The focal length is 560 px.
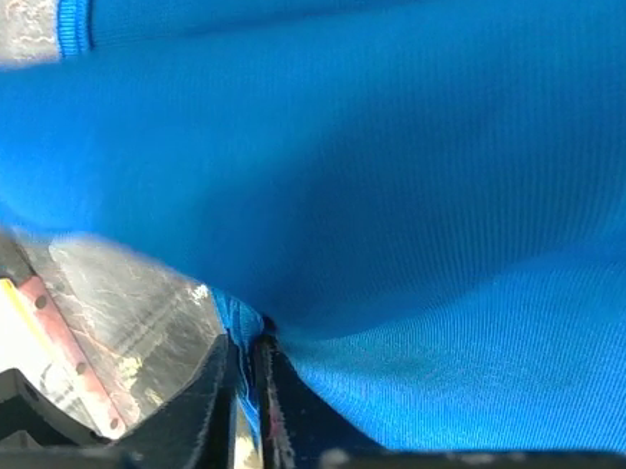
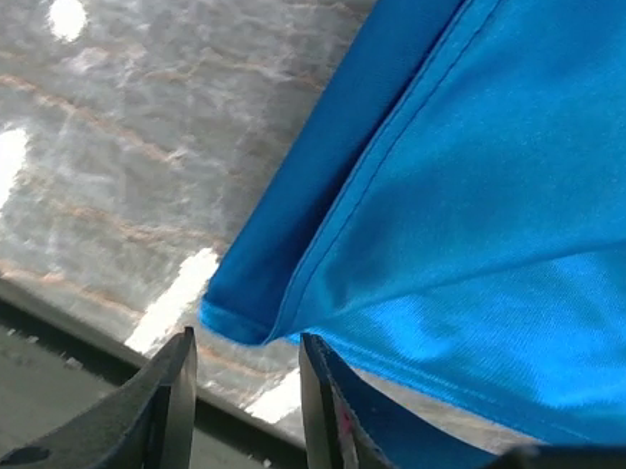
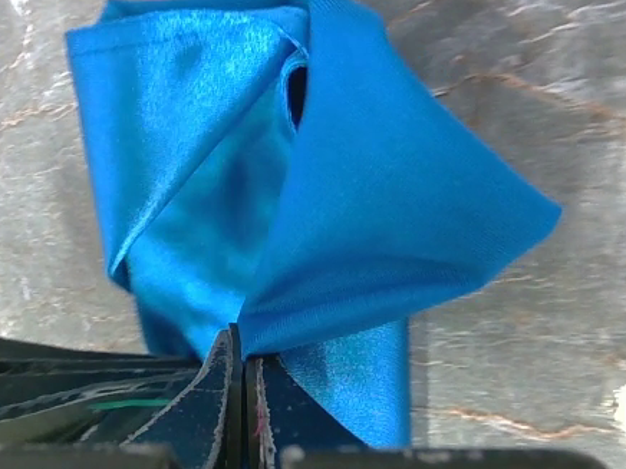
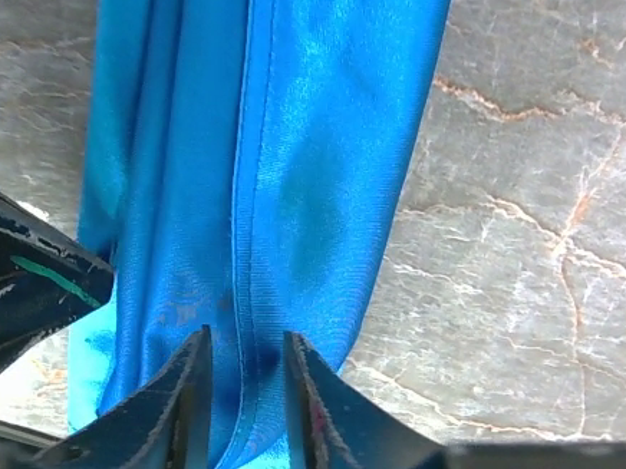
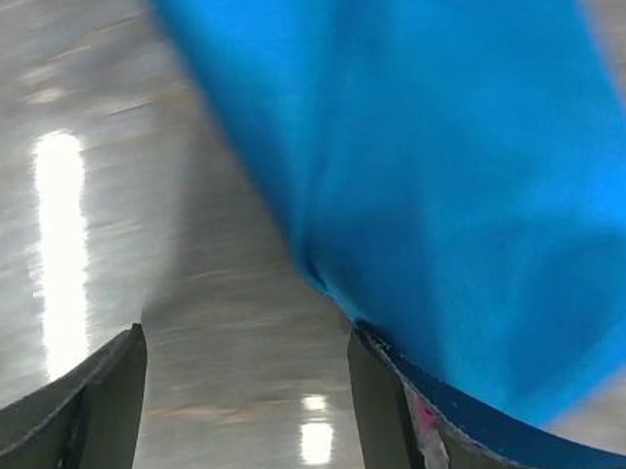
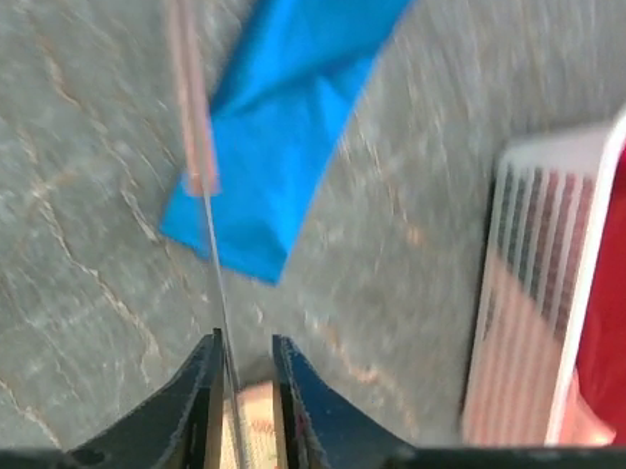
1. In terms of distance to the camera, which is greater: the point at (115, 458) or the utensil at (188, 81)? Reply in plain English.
The utensil at (188, 81) is the farther one.
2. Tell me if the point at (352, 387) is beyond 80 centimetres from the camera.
No
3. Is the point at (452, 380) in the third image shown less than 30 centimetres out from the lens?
Yes
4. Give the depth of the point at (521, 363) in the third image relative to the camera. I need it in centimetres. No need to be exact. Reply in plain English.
15 centimetres or so.
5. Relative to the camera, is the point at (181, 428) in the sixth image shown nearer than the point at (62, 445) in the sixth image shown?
Yes
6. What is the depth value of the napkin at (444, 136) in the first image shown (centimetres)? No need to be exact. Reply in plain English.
The camera is 9 centimetres from the napkin at (444, 136) in the first image shown.
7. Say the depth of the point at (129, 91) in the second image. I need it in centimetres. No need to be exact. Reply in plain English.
Close to 14 centimetres.
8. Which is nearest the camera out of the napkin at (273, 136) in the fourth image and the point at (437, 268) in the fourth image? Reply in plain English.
Going with the napkin at (273, 136) in the fourth image.
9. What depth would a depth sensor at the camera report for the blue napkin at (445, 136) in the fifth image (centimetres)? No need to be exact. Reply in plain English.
15 centimetres from the camera.
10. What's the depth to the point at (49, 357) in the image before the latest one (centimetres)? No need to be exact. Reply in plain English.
Approximately 15 centimetres.
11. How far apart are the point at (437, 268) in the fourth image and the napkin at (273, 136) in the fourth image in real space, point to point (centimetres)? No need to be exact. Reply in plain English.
7 centimetres or so.
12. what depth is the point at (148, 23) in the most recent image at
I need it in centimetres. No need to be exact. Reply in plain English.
27 centimetres or so.
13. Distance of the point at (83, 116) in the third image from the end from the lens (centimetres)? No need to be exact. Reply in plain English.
16 centimetres from the camera.
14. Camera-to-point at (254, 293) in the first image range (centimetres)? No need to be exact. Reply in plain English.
Around 12 centimetres.
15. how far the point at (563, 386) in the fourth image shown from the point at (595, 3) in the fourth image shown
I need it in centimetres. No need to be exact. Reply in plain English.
My estimate is 13 centimetres.
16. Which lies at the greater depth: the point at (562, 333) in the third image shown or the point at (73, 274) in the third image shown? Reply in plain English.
The more distant is the point at (73, 274) in the third image shown.
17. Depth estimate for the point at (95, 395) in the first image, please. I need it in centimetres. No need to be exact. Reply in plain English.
It's roughly 30 centimetres from the lens.
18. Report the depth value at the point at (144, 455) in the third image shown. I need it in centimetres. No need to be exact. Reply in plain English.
Its depth is about 3 centimetres.
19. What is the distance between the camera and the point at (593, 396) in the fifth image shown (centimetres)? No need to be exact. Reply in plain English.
17 centimetres or so.
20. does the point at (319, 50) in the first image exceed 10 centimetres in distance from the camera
No
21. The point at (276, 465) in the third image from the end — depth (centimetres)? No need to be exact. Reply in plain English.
The point at (276, 465) in the third image from the end sits about 17 centimetres away.
